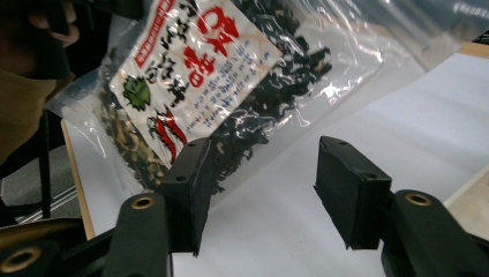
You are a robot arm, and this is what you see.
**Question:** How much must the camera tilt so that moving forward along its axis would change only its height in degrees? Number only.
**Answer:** 47

